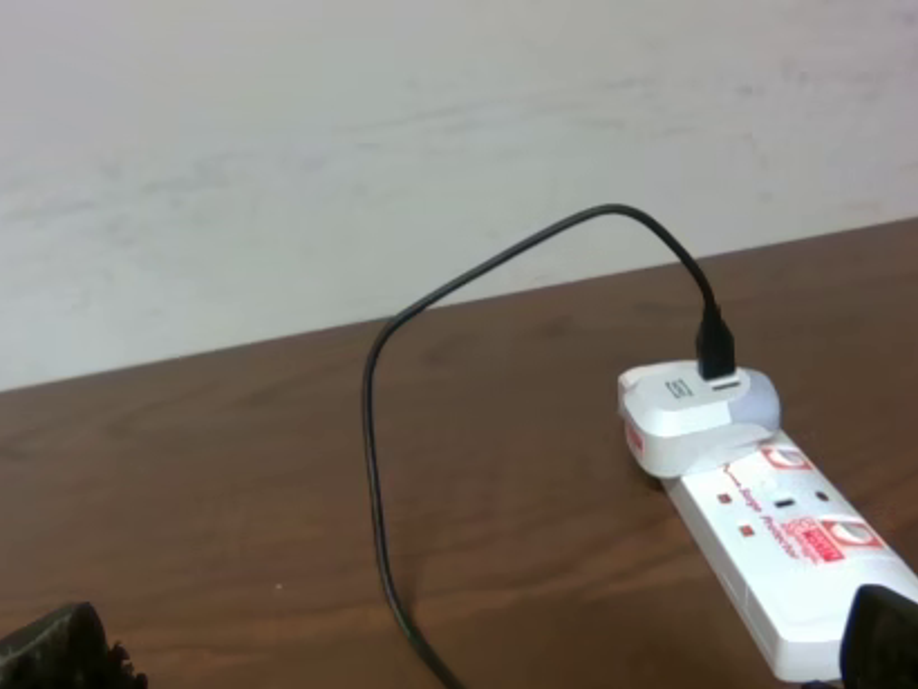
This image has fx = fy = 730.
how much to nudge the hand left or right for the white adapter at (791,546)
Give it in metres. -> Should be 0.135 m right.
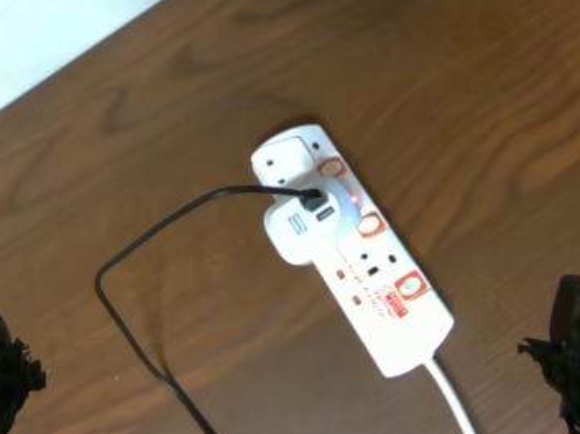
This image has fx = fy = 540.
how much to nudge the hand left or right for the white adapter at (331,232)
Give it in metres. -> Should be 0.049 m right.
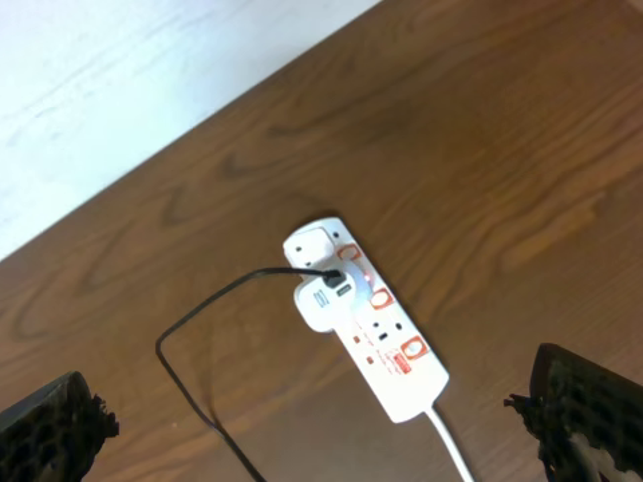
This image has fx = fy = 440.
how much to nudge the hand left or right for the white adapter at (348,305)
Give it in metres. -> Should be 0.046 m right.
